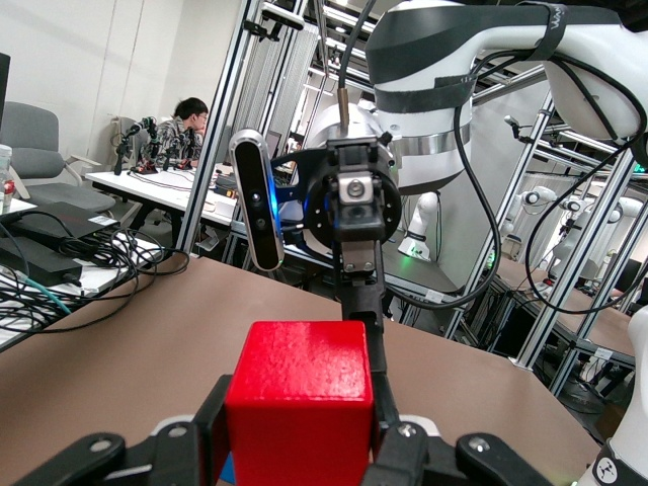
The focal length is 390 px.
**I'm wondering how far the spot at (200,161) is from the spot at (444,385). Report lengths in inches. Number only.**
35.6

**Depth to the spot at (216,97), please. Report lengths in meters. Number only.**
1.106

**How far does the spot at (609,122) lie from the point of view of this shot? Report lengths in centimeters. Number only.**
34.8

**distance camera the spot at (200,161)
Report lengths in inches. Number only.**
45.0

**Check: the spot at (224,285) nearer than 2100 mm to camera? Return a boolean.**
True

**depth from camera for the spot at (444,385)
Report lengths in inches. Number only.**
38.3

